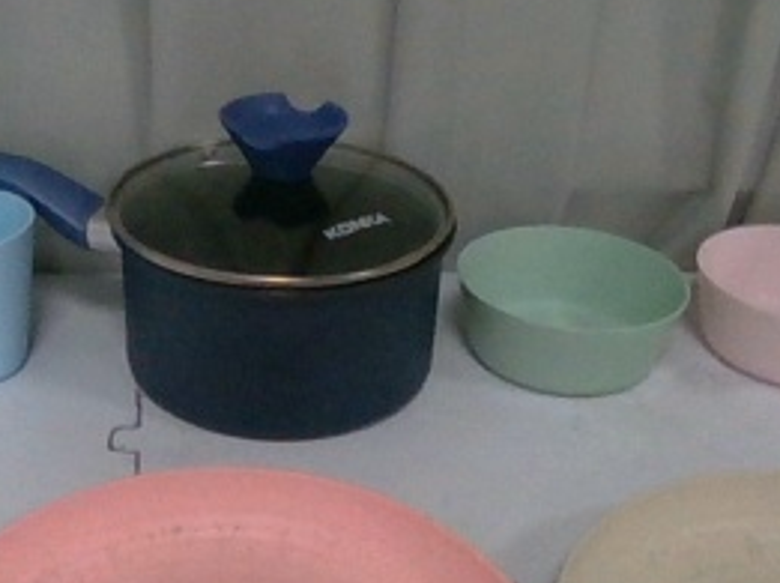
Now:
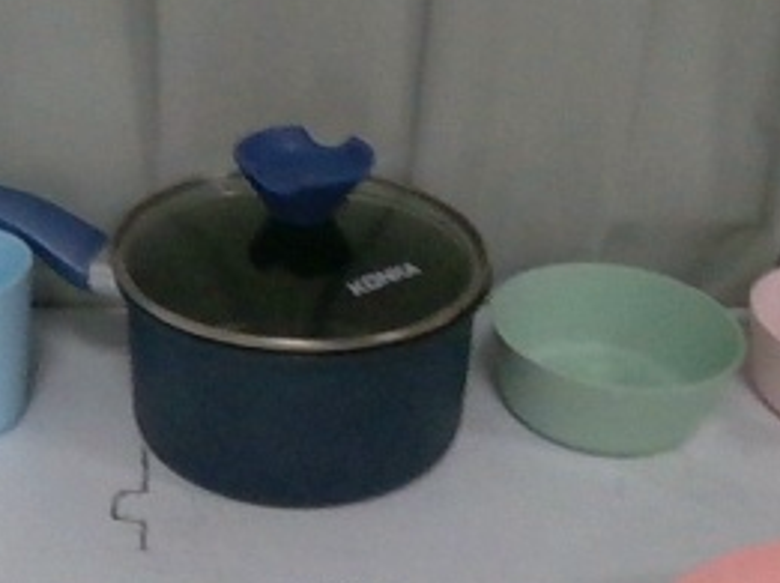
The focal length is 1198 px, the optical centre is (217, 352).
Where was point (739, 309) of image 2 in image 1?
[690, 268]
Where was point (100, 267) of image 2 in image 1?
[97, 224]
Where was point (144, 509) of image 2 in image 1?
[138, 442]
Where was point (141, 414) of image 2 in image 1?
[135, 359]
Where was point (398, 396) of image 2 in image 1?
[370, 333]
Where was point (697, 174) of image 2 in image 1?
[649, 144]
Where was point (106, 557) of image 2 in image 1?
[103, 482]
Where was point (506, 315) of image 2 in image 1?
[472, 271]
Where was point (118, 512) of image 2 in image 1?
[113, 444]
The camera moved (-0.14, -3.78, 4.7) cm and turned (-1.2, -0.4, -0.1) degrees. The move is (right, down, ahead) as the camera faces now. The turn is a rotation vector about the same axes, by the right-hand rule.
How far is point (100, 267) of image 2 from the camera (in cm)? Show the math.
Same point in image 1: (97, 224)
Lens distortion: small
Corrected for the turn = (97, 224) rotated by (1.2, 0.4, 0.1) degrees = (105, 198)
Disparity in y = 198 - 267 = -69 px
Pixels from centre = 198 - 352 = -154 px
Depth = (focal length · move down - pixels from centre · move ahead) / disparity = (1198 · (-3.78) - (-154) · 4.7) / (-69) = (-4528.44 - (-723.8)) / (-69) = -3804.64 / (-69) = 55.1 cm
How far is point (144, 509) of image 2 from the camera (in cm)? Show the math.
Same point in image 1: (138, 442)
Lens distortion: small
Corrected for the turn = (138, 442) rotated by (1.2, 0.4, 0.1) degrees = (146, 417)
Disparity in y = 417 - 509 = -92 px
Pixels from centre = 417 - 352 = 65 px
Depth = (focal length · move down - pixels from centre · move ahead) / disparity = (1198 · (-3.78) - 65 · 4.7) / (-92) = (-4528.44 - 305.5) / (-92) = -4833.94 / (-92) = 52.5 cm
